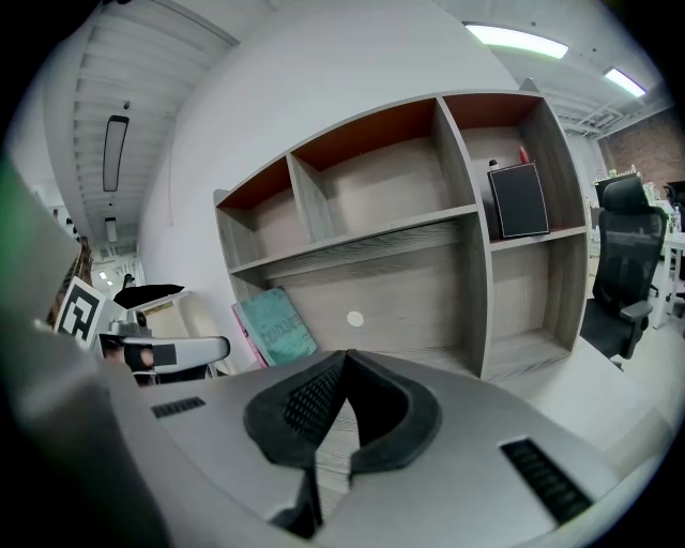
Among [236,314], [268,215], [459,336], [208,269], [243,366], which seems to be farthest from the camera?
[243,366]

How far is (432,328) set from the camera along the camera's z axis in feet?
1.27

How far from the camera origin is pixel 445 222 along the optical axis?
0.32 metres

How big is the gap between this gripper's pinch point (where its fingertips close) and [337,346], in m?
0.45

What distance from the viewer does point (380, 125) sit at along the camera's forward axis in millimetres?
255

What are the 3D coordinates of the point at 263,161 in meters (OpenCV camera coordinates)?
(-0.289, -0.384, 0.457)

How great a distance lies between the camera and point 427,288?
375 millimetres

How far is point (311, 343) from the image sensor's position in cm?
52.1

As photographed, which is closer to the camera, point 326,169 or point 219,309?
point 326,169

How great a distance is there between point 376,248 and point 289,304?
34.2 cm

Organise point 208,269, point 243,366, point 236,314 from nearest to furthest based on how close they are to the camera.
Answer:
point 236,314 < point 208,269 < point 243,366

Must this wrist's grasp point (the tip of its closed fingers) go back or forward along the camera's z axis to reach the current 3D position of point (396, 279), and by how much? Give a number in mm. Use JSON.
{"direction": "forward", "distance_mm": 292}

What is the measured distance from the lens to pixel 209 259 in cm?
67.8

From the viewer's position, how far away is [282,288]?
53.1cm

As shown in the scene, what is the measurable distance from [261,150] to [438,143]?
555 mm

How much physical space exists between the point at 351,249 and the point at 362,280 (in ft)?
0.29

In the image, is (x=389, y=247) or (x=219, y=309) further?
(x=219, y=309)

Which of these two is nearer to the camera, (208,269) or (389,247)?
(389,247)

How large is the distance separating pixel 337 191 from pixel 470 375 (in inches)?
21.72

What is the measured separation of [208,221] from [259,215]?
402 mm

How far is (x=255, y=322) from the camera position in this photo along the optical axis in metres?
0.39

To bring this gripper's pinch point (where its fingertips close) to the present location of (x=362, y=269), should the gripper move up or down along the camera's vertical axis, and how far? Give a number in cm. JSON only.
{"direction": "up", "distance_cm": 6.0}

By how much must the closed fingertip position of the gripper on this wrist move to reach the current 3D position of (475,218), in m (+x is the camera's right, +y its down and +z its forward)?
(0.216, -0.139, 0.108)

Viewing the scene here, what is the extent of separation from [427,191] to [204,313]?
4.268 ft

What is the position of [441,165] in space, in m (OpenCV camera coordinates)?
(0.216, -0.244, 0.299)

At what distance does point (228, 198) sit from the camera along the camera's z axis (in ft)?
1.26

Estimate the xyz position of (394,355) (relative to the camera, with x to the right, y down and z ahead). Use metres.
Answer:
(0.138, 0.246, 0.429)
